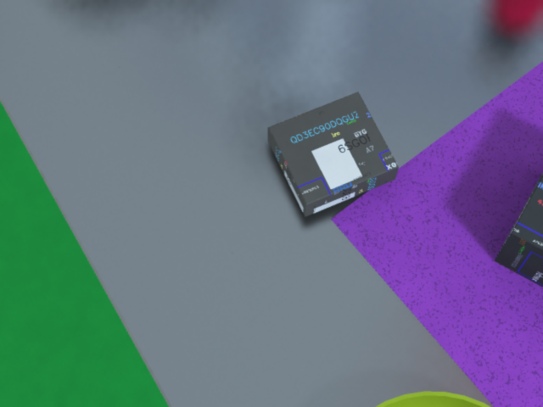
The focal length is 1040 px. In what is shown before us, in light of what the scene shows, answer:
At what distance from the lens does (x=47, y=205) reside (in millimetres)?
1621

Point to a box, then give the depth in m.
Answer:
(332, 153), 0.841 m

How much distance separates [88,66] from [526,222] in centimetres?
39.5

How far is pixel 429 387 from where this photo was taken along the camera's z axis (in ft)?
2.611

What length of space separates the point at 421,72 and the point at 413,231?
0.489 feet

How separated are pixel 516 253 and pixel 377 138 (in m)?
0.144

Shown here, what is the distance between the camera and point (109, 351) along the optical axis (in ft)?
5.029

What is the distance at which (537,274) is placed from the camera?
31.89 inches

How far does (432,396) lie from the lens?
2.457 feet

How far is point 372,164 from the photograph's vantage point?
0.837 m

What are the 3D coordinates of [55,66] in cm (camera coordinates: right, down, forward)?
(-18.8, -11.9, 90.2)

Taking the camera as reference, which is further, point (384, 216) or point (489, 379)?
point (384, 216)

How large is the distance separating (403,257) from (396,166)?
73mm

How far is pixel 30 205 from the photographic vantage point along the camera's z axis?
162.1 cm

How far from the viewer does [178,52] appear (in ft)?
2.978

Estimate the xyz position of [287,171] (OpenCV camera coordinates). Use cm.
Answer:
(1.3, -2.6, 84.5)

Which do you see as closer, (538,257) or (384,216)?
(538,257)
